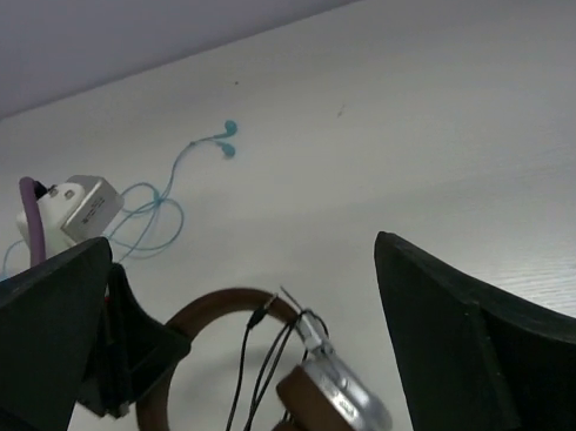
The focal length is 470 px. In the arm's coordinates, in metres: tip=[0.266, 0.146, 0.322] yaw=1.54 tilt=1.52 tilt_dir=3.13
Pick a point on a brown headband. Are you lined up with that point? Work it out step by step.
Brown headband: at (216, 304)
Spot straight below the gripper: (409, 412)
Gap right in the picture ≈ -0.115 m
Gap up in the picture ≈ 0.069 m
Picture right, in the arm's axes = (cos(yaw), sin(yaw)) = (cos(1.54), sin(1.54)) = (0.031, 1.000)
Picture up, in the arm's axes = (-sin(yaw), cos(yaw)) = (-1.000, 0.031)
Move = gap right * picture right + gap up * picture up = -0.115 * (0.031, 1.000) + 0.069 * (-1.000, 0.031) = (-0.073, -0.113) m
Goal = tip + move = (0.266, 0.146) + (-0.073, -0.113) = (0.193, 0.033) m
Distance to move = sqrt((-0.073)^2 + (-0.113)^2) = 0.135 m
Lined up (within 0.02 m)? 0.135 >= 0.02, so no
